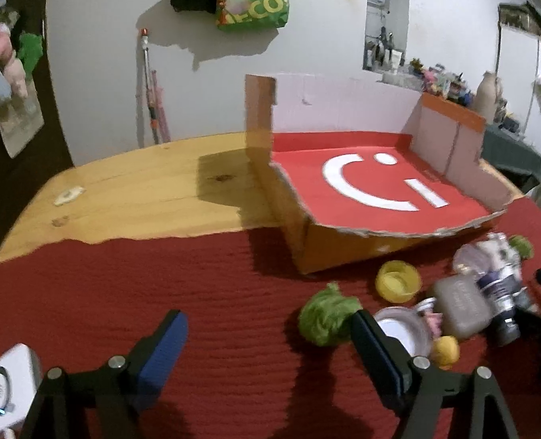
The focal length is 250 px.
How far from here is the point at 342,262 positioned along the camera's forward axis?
6.28 inches

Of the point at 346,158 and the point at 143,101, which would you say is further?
the point at 143,101

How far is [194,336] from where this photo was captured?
0.13 m

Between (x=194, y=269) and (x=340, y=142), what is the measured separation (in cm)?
27.0

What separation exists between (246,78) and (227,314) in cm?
25.1

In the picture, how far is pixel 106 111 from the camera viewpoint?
104.4 centimetres

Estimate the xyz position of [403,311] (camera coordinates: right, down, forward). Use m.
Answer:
(0.085, 0.056, 0.131)

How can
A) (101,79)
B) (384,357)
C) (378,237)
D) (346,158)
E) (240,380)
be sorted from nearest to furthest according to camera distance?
(384,357) < (240,380) < (378,237) < (346,158) < (101,79)

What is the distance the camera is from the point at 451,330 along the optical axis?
0.11 metres

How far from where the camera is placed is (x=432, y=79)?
1.01 m

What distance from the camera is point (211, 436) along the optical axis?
85 mm

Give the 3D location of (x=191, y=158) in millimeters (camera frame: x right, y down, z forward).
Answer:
(-113, -90, 335)

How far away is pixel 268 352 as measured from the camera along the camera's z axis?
0.12 meters

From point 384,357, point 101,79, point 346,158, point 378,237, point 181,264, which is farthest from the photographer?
point 101,79

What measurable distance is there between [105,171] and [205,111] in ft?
3.29

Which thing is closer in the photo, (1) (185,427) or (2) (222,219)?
(1) (185,427)

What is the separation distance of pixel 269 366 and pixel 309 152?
0.900 feet

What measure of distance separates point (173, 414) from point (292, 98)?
0.33 meters

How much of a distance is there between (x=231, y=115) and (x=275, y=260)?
123.7 cm

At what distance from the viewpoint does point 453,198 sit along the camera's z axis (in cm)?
24.9

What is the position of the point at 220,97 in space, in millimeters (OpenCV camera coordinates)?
(-257, -650, 1168)

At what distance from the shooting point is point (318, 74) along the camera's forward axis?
276 millimetres

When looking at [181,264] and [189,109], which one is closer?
[181,264]
